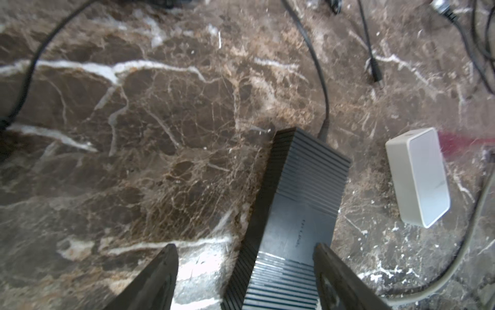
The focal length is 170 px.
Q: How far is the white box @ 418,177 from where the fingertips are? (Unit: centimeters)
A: About 23.1 centimeters straight-line.
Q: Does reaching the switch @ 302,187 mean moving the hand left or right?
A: Right!
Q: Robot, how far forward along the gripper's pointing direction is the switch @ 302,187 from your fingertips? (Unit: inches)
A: Approx. 1.9 inches.
